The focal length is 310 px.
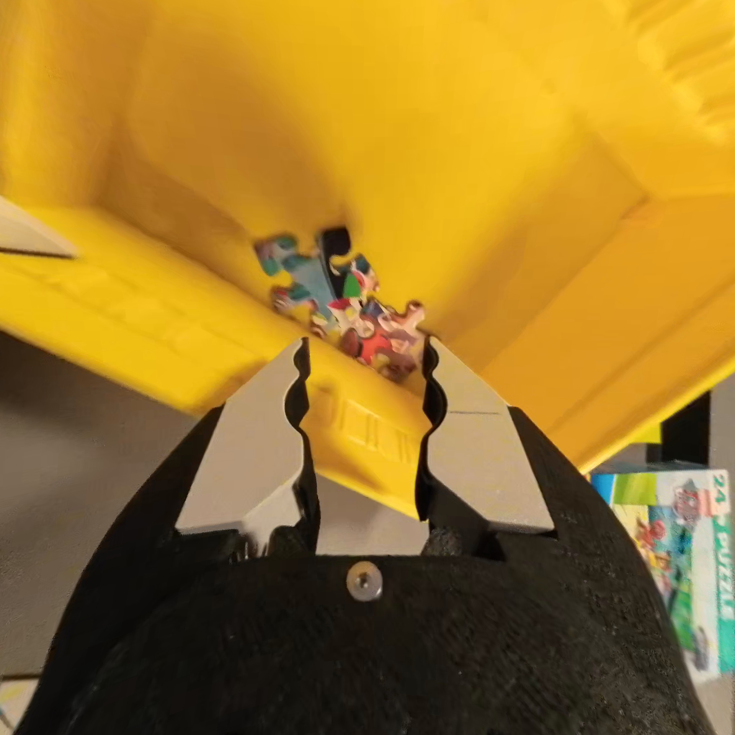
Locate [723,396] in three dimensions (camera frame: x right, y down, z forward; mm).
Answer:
(443, 36, 384)

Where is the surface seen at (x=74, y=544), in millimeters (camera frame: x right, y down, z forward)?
(-158, 95, 166)

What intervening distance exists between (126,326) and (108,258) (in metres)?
0.047

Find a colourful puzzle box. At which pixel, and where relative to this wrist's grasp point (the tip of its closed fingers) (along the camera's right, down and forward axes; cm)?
(676, 596), offset (26.6, 21.0, 11.2)

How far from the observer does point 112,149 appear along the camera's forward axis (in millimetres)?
159

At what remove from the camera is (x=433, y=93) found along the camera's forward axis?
0.148 m

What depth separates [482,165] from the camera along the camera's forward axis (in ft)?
0.536

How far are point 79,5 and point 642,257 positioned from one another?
266 mm

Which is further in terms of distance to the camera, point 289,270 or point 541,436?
point 289,270

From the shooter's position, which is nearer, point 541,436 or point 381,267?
point 541,436

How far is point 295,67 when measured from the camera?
0.145m

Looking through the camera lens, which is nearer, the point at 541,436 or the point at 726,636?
the point at 541,436

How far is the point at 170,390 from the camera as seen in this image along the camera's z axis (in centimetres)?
12.4

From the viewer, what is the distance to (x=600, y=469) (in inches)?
10.56

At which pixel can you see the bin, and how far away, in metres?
[397,139], 0.158 metres

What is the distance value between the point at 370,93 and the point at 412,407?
176 millimetres

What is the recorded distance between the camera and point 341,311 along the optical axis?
20.0cm

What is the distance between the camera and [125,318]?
0.136m

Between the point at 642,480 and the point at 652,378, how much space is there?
0.617 feet
